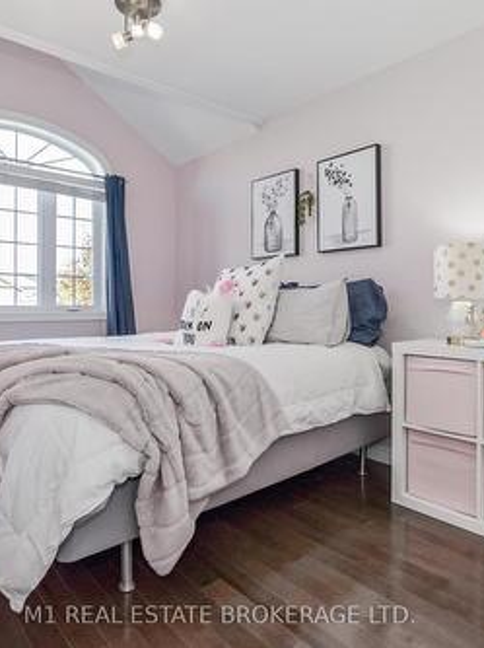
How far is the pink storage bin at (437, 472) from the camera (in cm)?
195.3
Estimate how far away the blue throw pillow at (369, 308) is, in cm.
257.8
